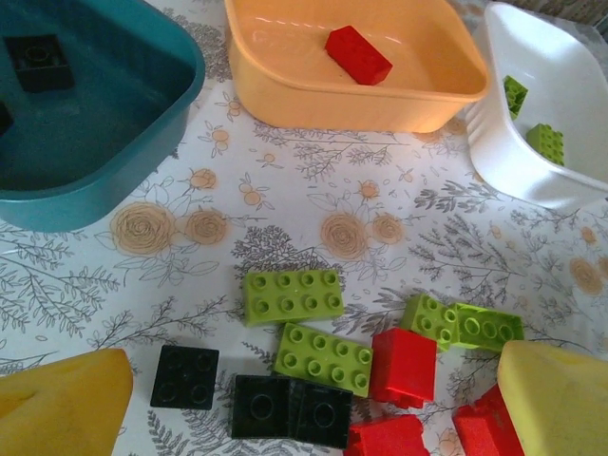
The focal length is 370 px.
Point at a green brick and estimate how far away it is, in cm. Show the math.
Pixel: (313, 355)
Endpoints: (279, 346), (370, 372)
Apparent size = √((370 − 279)² + (372 − 346)²) = 95 px
Physical size ≈ 6.2 cm
Depth = focal length × physical size ÷ apparent size = 370 × 6.2 ÷ 95 = 24.1 cm
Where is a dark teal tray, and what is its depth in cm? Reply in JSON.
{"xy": [81, 144], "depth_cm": 25.5}
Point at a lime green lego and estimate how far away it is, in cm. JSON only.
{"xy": [543, 138], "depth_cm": 40.6}
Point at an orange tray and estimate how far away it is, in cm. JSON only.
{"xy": [290, 85], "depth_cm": 26.1}
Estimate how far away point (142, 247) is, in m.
0.24
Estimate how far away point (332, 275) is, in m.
0.25
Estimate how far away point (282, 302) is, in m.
0.23
